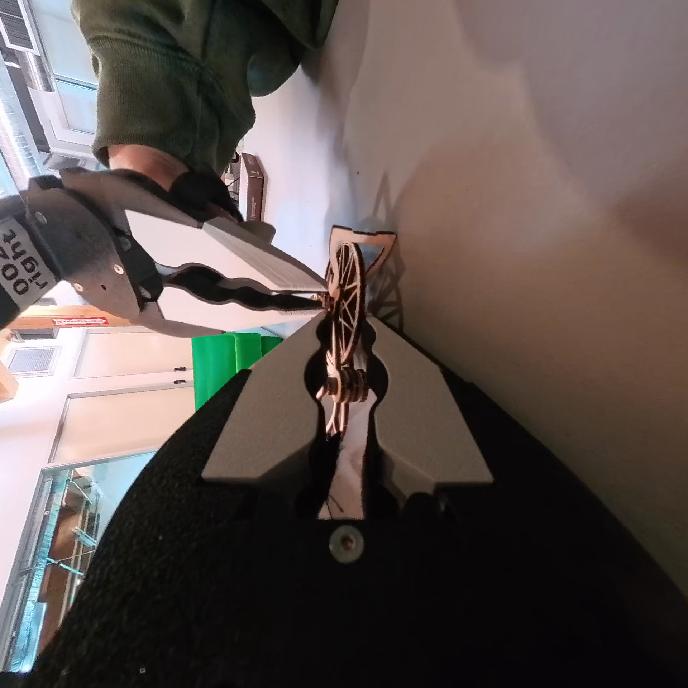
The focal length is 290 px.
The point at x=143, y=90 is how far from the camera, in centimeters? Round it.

18 cm.

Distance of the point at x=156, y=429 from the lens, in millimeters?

3818 mm.

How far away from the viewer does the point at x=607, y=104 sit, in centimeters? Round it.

6 cm.

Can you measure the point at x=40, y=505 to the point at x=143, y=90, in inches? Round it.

178 in.

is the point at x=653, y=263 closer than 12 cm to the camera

Yes.

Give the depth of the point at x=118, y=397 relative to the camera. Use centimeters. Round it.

394 cm.

